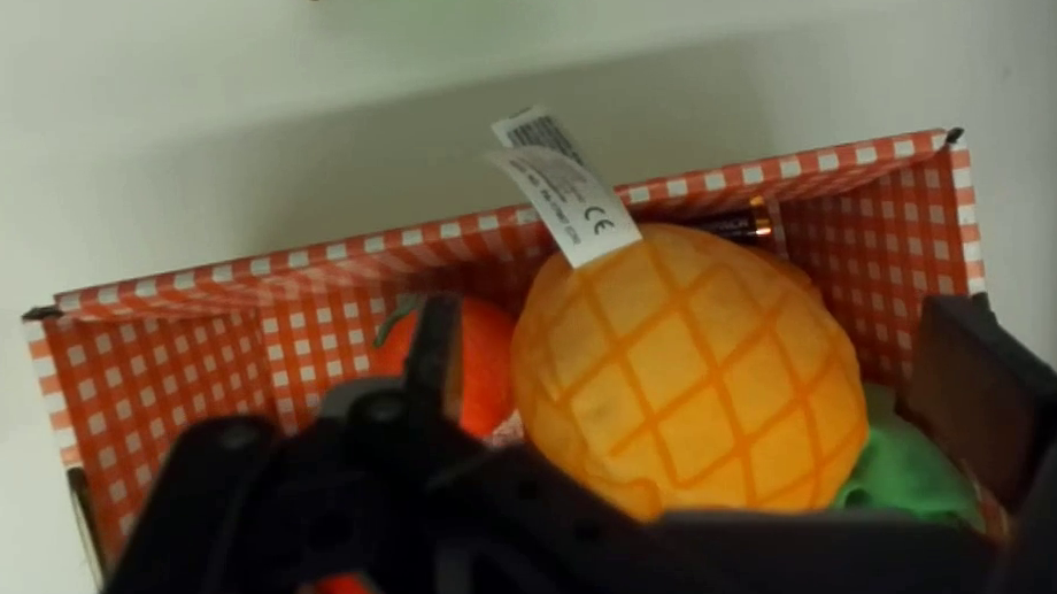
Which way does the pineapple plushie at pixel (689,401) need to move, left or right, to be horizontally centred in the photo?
Left.

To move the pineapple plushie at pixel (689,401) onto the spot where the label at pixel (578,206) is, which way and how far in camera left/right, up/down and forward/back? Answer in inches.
Left: 1.0 inches; up: 1.8 inches; forward: 0.6 inches.

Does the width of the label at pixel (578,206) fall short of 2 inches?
Yes.

